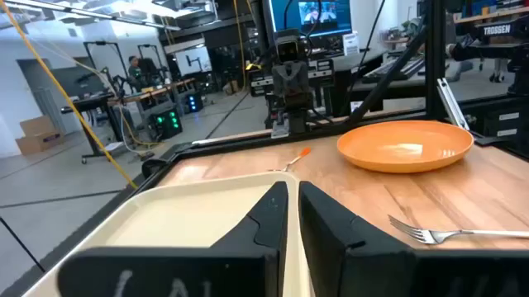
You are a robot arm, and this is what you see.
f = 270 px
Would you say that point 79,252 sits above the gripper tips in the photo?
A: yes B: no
B

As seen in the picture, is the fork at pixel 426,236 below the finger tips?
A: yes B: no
A

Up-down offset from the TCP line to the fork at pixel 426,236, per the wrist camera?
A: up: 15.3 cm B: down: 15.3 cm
B

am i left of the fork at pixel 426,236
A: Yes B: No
A

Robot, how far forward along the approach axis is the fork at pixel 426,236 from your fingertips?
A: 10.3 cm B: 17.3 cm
B

